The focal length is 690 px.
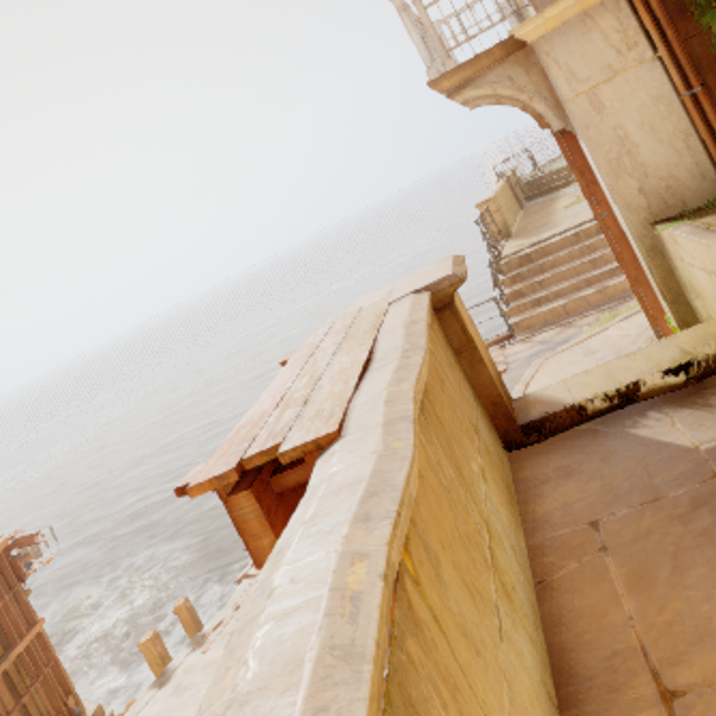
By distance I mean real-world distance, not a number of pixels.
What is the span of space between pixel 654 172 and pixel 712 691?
5.93m

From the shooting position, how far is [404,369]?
8.83ft

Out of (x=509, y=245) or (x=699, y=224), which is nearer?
(x=699, y=224)

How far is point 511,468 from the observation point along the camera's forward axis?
168 inches

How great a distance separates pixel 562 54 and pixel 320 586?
7007mm

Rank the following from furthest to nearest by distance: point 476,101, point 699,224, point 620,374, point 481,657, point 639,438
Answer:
1. point 476,101
2. point 699,224
3. point 620,374
4. point 639,438
5. point 481,657

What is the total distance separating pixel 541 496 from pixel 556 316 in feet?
35.6

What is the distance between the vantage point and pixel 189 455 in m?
52.5

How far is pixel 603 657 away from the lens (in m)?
2.66

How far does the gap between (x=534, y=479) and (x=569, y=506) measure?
1.36 ft

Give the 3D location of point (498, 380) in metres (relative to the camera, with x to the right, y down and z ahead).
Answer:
(0.87, 0.10, 4.61)

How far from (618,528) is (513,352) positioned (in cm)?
1050

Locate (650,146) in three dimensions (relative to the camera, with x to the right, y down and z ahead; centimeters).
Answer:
(292, -218, 705)

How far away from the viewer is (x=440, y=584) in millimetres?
1854

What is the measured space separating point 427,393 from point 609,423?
1.79m

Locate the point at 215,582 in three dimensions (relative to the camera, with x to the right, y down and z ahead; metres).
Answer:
(-5.91, 8.72, 28.85)

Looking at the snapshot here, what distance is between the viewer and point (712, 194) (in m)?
7.00

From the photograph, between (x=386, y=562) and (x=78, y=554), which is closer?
(x=386, y=562)

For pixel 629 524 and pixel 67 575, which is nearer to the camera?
pixel 629 524

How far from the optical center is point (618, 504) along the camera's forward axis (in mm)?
3438

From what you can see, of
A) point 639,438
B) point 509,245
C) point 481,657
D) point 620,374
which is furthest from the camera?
point 509,245

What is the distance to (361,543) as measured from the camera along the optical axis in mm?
1521

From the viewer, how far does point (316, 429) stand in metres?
2.38
